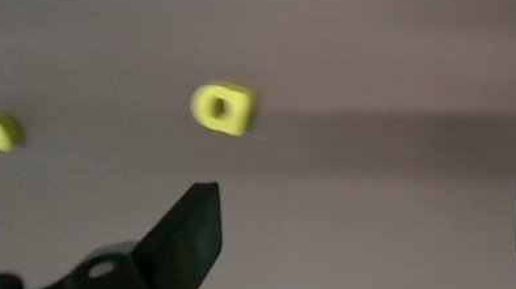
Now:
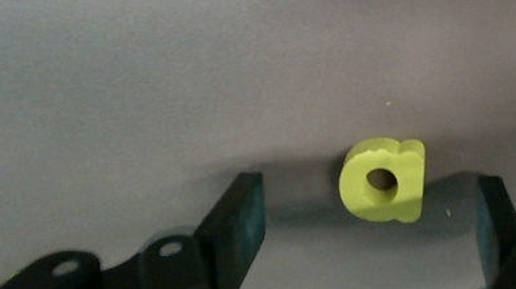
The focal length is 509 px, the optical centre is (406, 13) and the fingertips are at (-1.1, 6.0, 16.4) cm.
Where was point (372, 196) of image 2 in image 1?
[212, 113]
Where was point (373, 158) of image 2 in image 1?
[214, 91]
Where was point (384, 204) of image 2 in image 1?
[218, 119]
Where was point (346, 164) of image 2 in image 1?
[199, 90]
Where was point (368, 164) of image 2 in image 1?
[211, 93]
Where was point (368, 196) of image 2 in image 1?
[210, 113]
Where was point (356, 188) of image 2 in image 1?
[203, 106]
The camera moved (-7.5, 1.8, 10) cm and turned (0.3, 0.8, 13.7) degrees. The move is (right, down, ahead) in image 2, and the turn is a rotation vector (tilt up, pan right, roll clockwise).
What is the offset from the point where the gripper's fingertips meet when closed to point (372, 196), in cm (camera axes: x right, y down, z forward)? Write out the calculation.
Match in image 1: (212, 113)
Lens distortion: small
With the camera's turn undone = (212, 113) rotated by (-0.3, -0.8, -13.7) degrees = (233, 161)
Shift in x = 233 − 372 = -139 px
Pixels from centre = 233 − 406 = -173 px
Depth = (focal length × move right − pixels from centre × move ahead) / shift = (509 × (-7.5) − (-173) × 10) / (-139) = (-3817.5 − (-1730)) / (-139) = -2087.5 / (-139) = 15.0 cm
Right of the camera = (x − centre x) × depth / focal length = (372 − 406) × 15.0 / 509 = -1.0 cm
Down from the camera = (y − centre y) × depth / focal length = (196 − 13) × 15.0 / 509 = 5.4 cm
From the fingertips = (right, down, depth) − fingertips = (-1.0, 5.4, 15.0) − (-1.1, 6.0, 16.4) = (0.1, -0.6, -1.4) cm
Between the fingers? yes
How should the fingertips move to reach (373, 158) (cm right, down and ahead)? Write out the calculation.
Match in image 1: (214, 91)
Lens distortion: small
With the camera's turn undone = (214, 91) rotated by (-0.3, -0.8, -13.7) degrees = (230, 138)
Shift in x = 230 − 373 = -143 px
Pixels from centre = 230 − 406 = -176 px
Depth = (focal length × move right − pixels from centre × move ahead) / shift = (509 × (-7.5) − (-176) × 10) / (-143) = (-3817.5 − (-1760)) / (-143) = -2057.5 / (-143) = 14.4 cm
Right of the camera = (x − centre x) × depth / focal length = (373 − 406) × 14.4 / 509 = -0.9 cm
Down from the camera = (y − centre y) × depth / focal length = (158 − 13) × 14.4 / 509 = 4.1 cm
From the fingertips = (right, down, depth) − fingertips = (-0.9, 4.1, 14.4) − (-1.1, 6.0, 16.4) = (0.2, -1.9, -2.0) cm
Between the fingers? no
